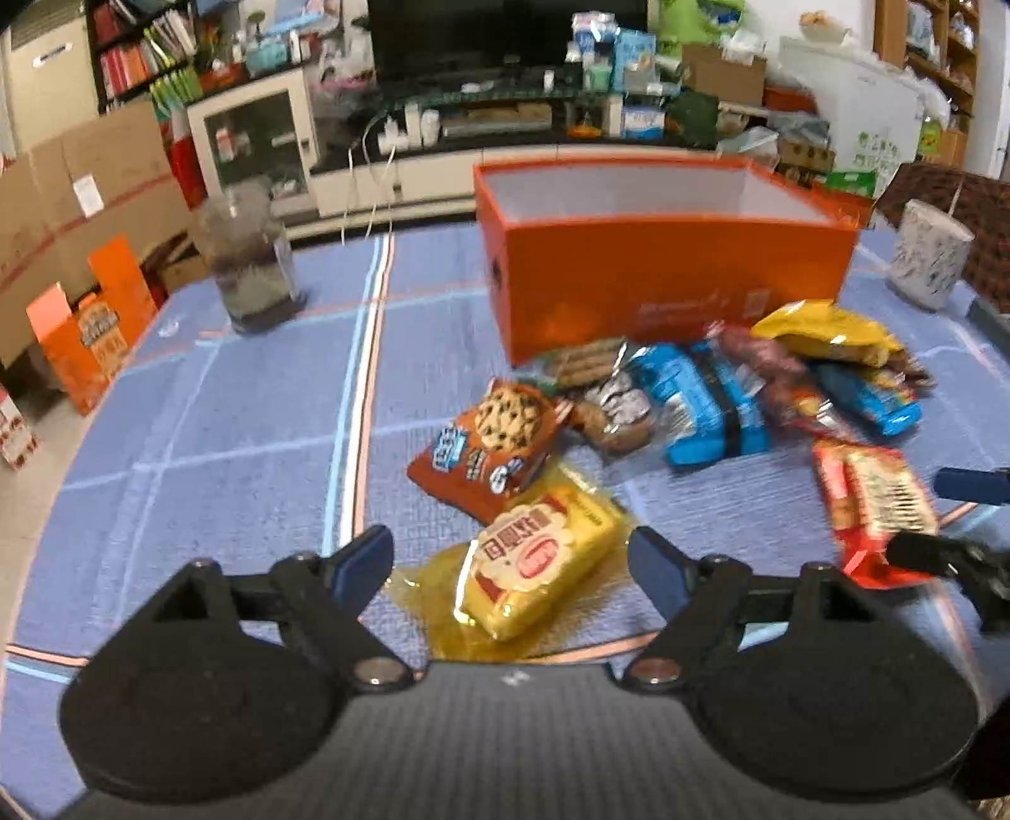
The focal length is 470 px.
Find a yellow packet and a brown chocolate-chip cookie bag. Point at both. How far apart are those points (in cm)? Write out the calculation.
Yellow packet: pixel (815, 328), depth: about 25.4 cm
Brown chocolate-chip cookie bag: pixel (489, 453), depth: about 23.3 cm
Offset in the image plane: about 21.6 cm
Depth offset = 25.4 - 23.3 = 2.1 cm
Total distance = sqrt(offset in the image plane^2 + depth offset^2) = sqrt(21.6^2 + 2.1^2) = 21.7 cm
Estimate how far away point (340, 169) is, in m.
1.283
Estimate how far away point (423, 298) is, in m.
0.391
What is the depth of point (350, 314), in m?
0.381
